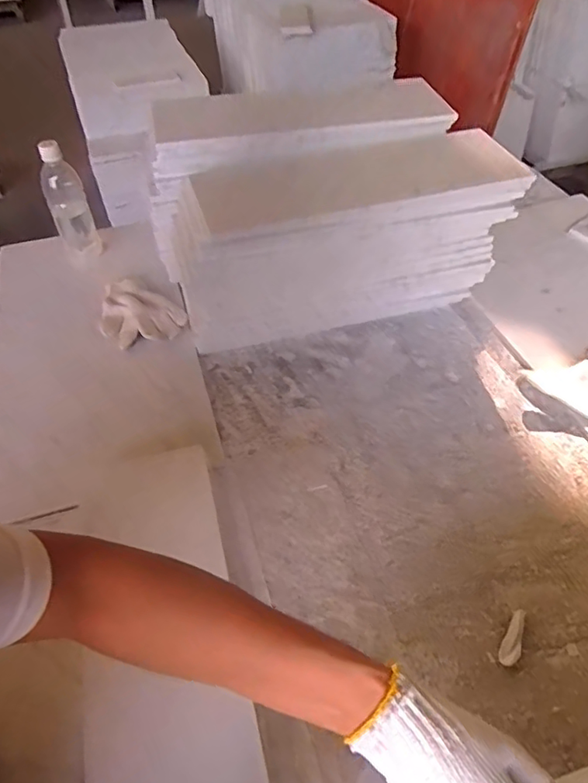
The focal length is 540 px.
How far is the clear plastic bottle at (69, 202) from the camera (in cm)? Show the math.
Edge pixels: (43, 140), (87, 261)
Actual span ≈ 23.0 cm
Span in pixels = √((87 − 43)² + (261 − 140)²) = 129 px
Distance from the camera = focal length × actual span / span in pixels = 540 × 23.0 / 129 = 96.3 cm
